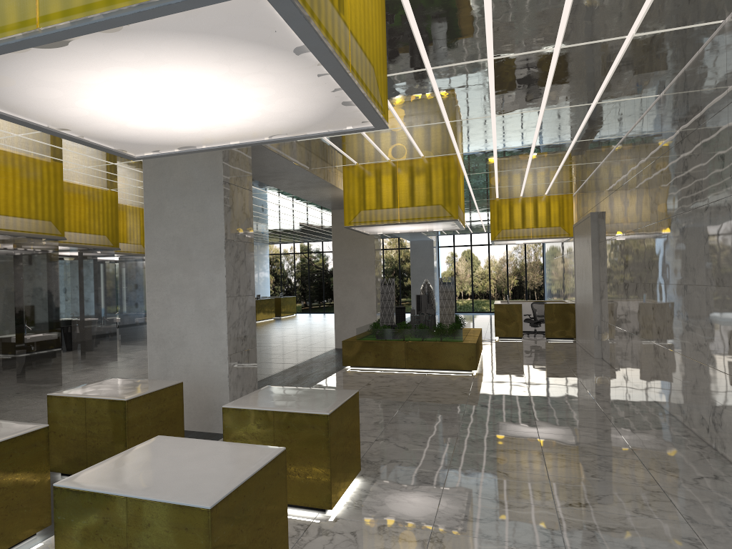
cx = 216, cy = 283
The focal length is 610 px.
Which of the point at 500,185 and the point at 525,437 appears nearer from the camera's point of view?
the point at 525,437

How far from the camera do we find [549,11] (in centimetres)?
763

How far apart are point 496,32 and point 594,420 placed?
7.04 metres

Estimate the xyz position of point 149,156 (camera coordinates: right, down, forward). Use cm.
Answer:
(-80, -152, 726)

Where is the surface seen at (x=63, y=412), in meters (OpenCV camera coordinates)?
(-2.07, 1.73, 8.17)

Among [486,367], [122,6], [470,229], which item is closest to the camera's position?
[122,6]

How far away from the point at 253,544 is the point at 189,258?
6.72m

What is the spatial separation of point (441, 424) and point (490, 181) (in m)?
12.9

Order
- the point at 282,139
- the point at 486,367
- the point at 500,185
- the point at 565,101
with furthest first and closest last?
the point at 500,185 > the point at 486,367 > the point at 565,101 > the point at 282,139

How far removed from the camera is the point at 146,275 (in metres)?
11.2

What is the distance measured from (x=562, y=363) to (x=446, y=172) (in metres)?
6.94

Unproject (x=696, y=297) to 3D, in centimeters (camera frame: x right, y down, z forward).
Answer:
(752, 22, 959)

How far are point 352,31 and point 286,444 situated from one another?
4337 millimetres

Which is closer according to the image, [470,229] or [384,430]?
[384,430]

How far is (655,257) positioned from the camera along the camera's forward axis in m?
12.1

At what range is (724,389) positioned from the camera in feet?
27.8

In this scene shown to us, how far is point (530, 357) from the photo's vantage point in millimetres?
19725

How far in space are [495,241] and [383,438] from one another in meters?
19.6

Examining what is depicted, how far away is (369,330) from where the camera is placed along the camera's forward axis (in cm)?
1796

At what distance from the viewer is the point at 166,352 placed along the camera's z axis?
11.0m

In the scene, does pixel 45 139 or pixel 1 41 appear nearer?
pixel 1 41

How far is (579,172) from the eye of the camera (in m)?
19.6

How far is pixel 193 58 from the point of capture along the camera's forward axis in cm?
422
